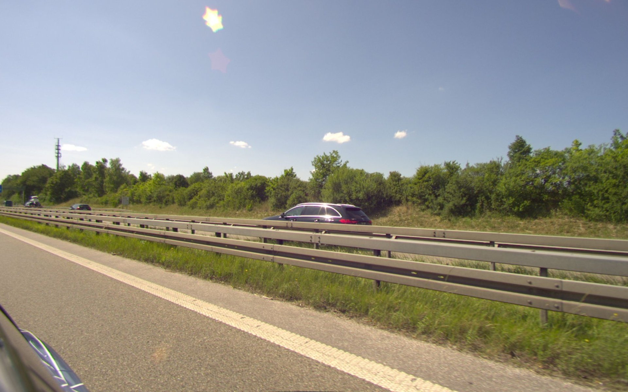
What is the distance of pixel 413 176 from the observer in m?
34.3

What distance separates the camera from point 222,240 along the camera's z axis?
35.1ft

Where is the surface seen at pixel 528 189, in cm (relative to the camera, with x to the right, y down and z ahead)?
(1748, -39, 2598)

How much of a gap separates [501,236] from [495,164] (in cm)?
2760

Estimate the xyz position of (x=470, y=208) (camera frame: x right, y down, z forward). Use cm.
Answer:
(1427, 116, 2890)

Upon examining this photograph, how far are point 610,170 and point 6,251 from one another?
111ft

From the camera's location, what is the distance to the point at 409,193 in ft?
113

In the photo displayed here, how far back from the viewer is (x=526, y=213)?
26.3m

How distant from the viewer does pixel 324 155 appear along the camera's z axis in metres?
43.0

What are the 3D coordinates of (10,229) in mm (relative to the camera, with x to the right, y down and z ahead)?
(-16588, 1887, 18120)

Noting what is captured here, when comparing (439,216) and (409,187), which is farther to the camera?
(409,187)

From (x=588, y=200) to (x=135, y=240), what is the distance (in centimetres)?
2967

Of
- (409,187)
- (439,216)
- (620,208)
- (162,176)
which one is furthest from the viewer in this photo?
(162,176)

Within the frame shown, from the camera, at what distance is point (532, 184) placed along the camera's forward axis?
28.5m

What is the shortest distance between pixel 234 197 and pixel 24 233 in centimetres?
3735

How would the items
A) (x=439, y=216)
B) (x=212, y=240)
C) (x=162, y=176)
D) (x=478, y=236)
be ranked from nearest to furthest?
(x=478, y=236) < (x=212, y=240) < (x=439, y=216) < (x=162, y=176)

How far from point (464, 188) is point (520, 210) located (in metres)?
4.93

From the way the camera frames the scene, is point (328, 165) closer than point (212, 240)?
No

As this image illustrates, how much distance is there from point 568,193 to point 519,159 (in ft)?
16.5

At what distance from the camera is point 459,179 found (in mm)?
30030

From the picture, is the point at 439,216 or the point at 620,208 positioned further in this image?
the point at 439,216

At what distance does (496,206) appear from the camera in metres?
27.8

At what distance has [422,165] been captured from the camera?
34290 millimetres
